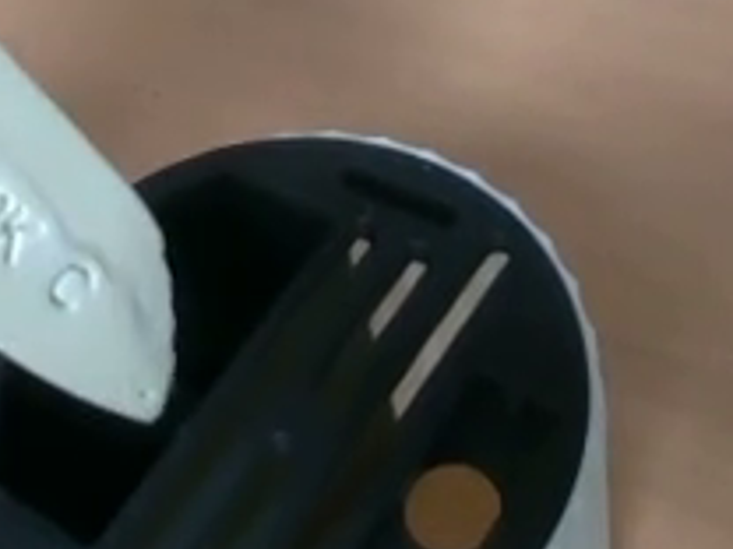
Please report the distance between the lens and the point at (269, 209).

28.1 centimeters

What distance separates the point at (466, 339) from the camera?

25.0 centimeters

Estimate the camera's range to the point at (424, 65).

58.3 centimeters

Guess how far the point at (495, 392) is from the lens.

24.3 centimeters

